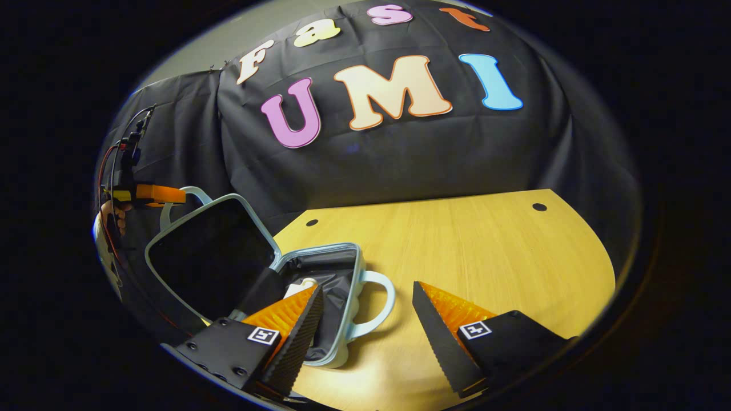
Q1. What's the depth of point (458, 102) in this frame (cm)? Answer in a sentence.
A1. The z-distance from the camera to point (458, 102) is 47.5 centimetres.

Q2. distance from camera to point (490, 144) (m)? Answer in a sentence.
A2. In camera coordinates, point (490, 144) has a depth of 0.510 metres.

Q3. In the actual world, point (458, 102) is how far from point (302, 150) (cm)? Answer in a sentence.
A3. As the crow flies, point (458, 102) to point (302, 150) is 65.0 centimetres.

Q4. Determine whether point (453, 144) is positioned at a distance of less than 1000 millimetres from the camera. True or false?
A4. True

